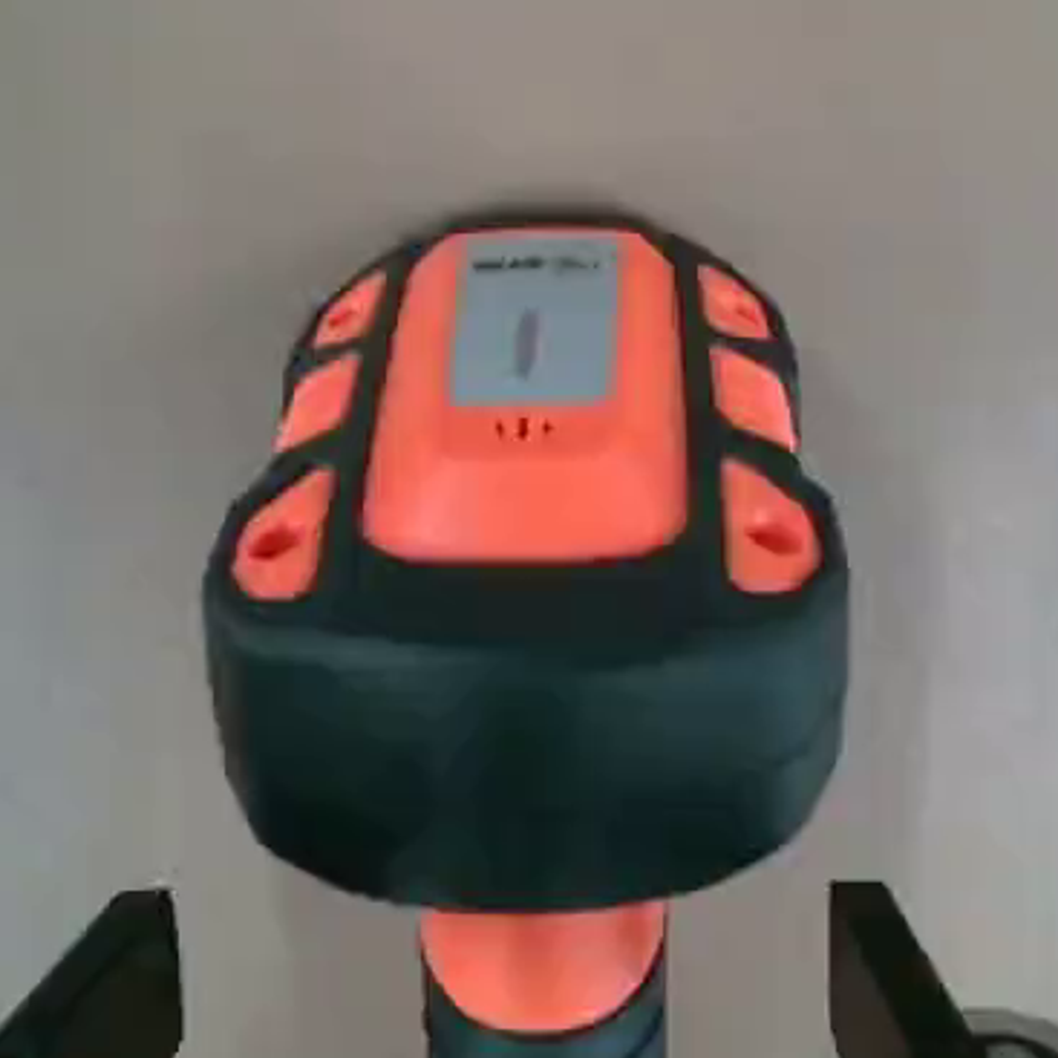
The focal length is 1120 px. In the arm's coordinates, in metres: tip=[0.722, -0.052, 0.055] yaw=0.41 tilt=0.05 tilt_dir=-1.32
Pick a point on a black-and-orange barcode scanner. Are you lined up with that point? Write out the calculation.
Black-and-orange barcode scanner: at (523, 563)
Going straight down, the gripper lands at: (513, 894)
Offset right in the picture ≈ 0.005 m
Offset up in the picture ≈ 0.056 m
Picture right, in the arm's axes = (cos(yaw), sin(yaw)) = (cos(0.41), sin(0.41)) = (0.917, 0.399)
Picture up, in the arm's axes = (-sin(yaw), cos(yaw)) = (-0.399, 0.917)
Move = offset right × picture right + offset up × picture up = 0.005 × (0.917, 0.399) + 0.056 × (-0.399, 0.917) = (-0.018, 0.053) m
Target = tip + move = (0.722, -0.052) + (-0.018, 0.053) = (0.704, 0.001) m
Distance to move = √((-0.018)² + 0.053²) = 0.056 m
Lined up (within 0.02 m)? 0.056 ≥ 0.02, so no
